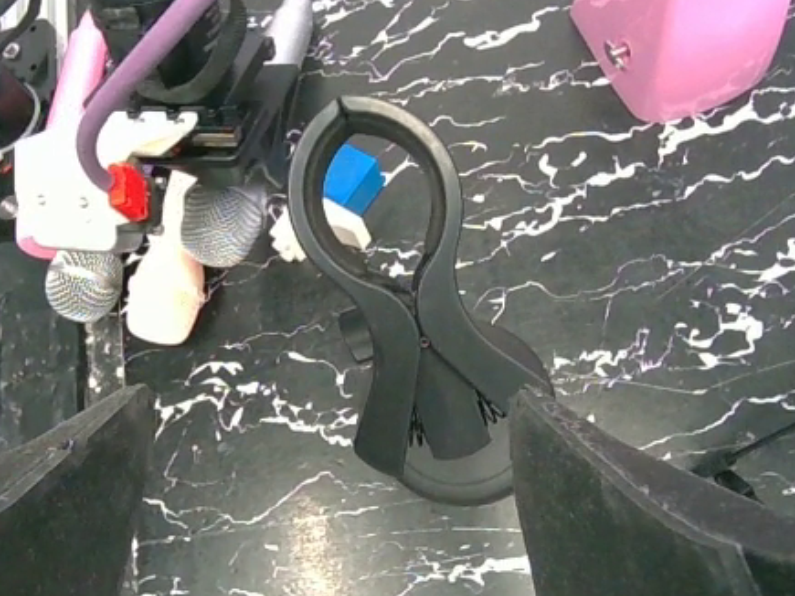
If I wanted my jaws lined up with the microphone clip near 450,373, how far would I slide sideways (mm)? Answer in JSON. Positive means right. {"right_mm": 34}
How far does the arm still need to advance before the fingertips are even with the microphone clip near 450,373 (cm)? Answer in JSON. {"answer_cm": 3.5}
